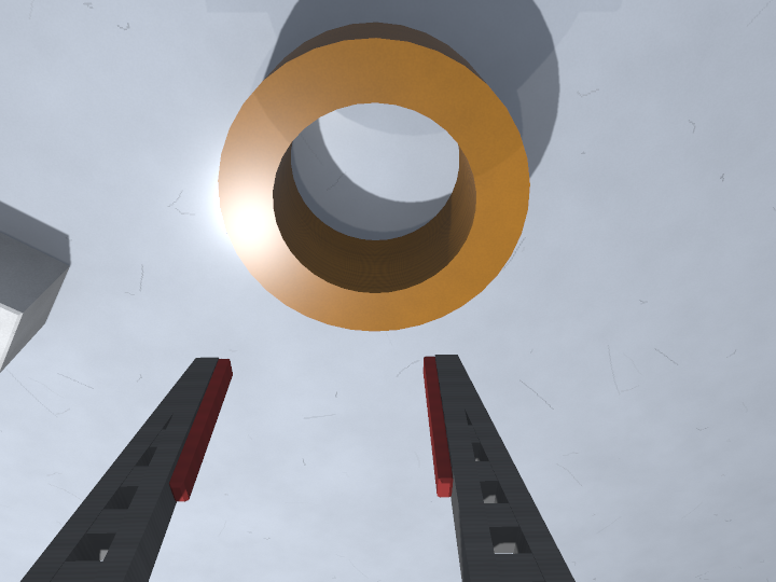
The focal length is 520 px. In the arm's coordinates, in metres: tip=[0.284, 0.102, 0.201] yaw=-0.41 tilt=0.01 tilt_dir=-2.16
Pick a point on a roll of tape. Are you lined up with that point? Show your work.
Roll of tape: pixel (354, 265)
Spot straight below the gripper: (356, 133)
Gap right in the image ≈ -0.002 m
Gap up in the image ≈ -0.051 m
Image right, in the arm's axes = (cos(yaw), sin(yaw)) = (cos(-0.41), sin(-0.41)) = (0.917, -0.399)
Image up, in the arm's axes = (-sin(yaw), cos(yaw)) = (0.399, 0.917)
Move = gap right × image right + gap up × image up = -0.002 × (0.917, -0.399) + (-0.051) × (0.399, 0.917) = (-0.022, -0.046) m
Goal = tip + move = (0.284, 0.102) + (-0.022, -0.046) = (0.262, 0.056) m
Length of the move = √((-0.022)² + (-0.046)²) = 0.051 m
Lined up (within 0.02 m)? 0.051 ≥ 0.02, so no
